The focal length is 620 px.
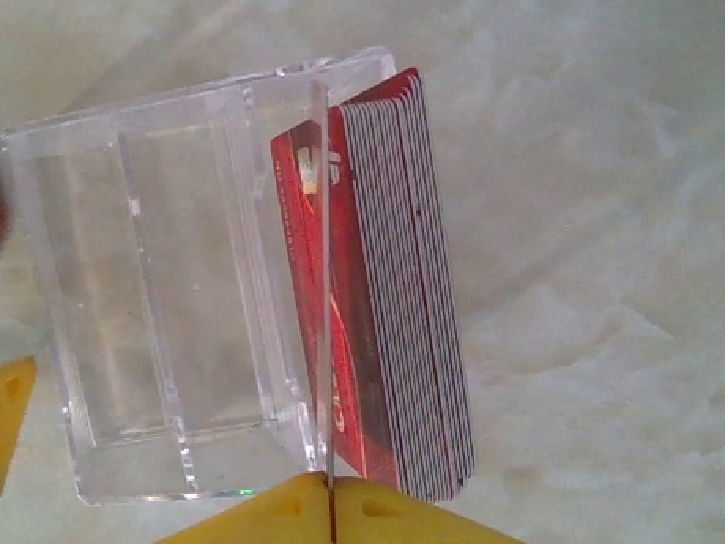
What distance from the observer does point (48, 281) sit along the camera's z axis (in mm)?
202

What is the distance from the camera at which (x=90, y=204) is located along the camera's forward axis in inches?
7.86

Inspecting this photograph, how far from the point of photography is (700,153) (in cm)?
20.8

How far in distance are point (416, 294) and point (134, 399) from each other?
127mm

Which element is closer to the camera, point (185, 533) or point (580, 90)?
point (185, 533)

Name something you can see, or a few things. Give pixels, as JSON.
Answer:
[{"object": "clear plastic stand", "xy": [159, 316]}, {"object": "single credit card", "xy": [322, 284]}]

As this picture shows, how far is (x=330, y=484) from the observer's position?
0.283 feet

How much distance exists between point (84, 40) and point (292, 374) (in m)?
0.128

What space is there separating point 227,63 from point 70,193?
67 mm

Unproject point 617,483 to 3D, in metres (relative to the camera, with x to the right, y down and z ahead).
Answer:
(0.089, 0.074, 0.221)

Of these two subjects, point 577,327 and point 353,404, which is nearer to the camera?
point 353,404

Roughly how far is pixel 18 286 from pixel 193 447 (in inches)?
3.18

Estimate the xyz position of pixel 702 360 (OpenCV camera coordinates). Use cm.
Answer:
(11.5, 3.0, 21.7)

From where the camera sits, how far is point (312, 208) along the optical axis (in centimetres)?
14.5

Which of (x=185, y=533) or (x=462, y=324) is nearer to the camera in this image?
(x=185, y=533)

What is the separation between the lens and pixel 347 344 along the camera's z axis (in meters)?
0.141

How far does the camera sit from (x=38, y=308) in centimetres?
20.3

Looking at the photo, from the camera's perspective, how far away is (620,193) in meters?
0.208
